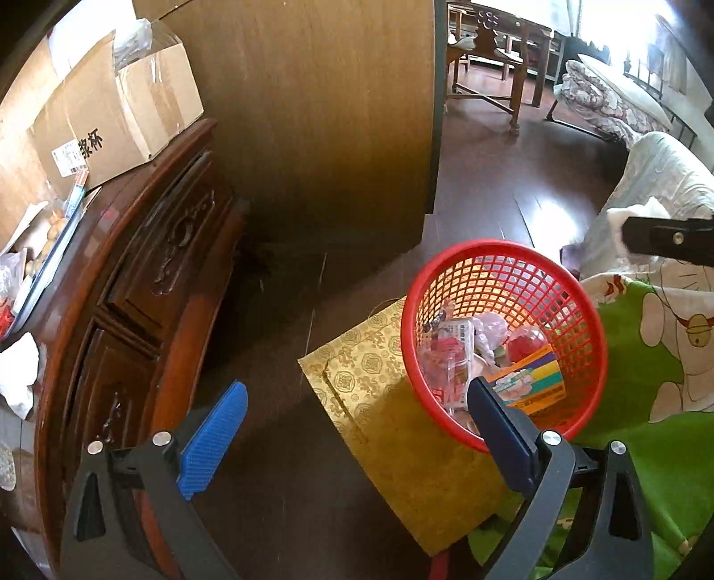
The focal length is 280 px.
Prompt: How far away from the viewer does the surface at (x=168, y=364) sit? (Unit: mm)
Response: 349

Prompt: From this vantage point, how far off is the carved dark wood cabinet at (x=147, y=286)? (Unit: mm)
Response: 312

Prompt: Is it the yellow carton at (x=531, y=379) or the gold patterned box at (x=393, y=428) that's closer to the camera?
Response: yellow carton

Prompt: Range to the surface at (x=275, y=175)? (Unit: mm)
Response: 566

